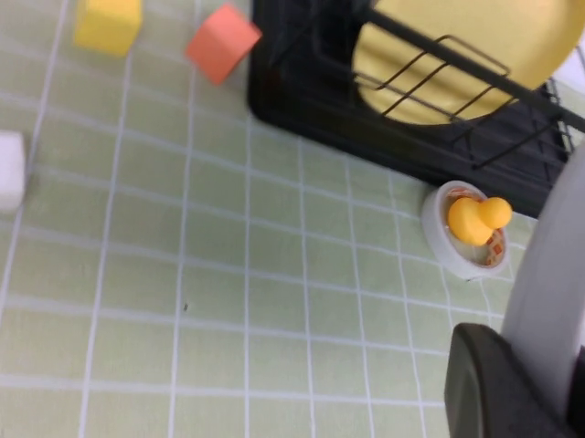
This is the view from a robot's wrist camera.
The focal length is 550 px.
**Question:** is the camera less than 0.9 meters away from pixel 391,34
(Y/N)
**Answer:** Y

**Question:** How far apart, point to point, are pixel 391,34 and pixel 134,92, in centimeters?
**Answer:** Roughly 19 centimeters.

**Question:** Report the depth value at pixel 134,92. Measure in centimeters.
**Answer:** Approximately 42 centimeters.

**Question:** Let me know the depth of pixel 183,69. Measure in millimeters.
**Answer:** I'd estimate 457 millimeters.

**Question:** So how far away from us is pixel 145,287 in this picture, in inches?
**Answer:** Depth: 14 inches.

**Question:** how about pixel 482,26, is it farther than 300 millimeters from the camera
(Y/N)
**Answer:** Y

